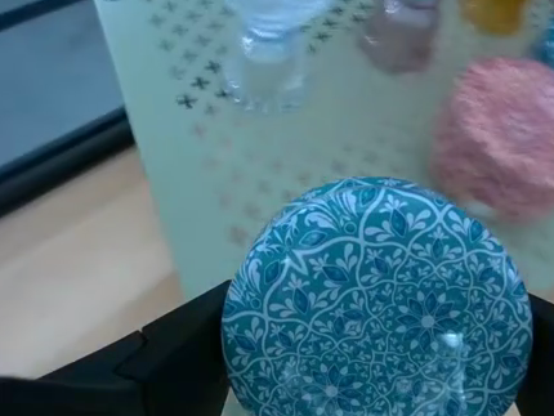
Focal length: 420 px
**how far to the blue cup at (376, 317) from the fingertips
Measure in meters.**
About 0.030 m straight-line.

